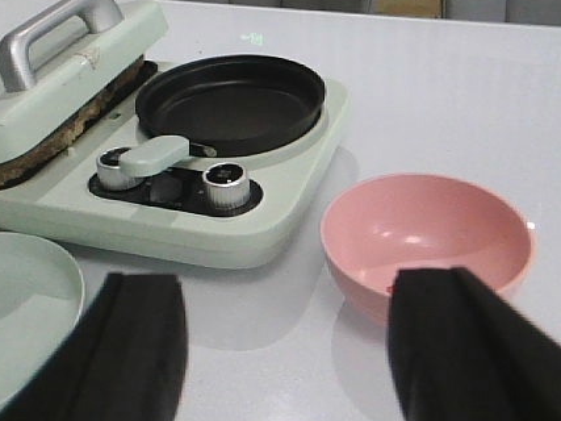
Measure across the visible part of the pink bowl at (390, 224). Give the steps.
True size ≈ 12.8 cm
Opposite edges: (329, 259), (524, 221)
Apparent size = √((524 - 329)² + (259 - 221)²) = 199 px
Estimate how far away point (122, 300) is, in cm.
10.2
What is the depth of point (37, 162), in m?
0.505
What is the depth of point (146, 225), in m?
0.439
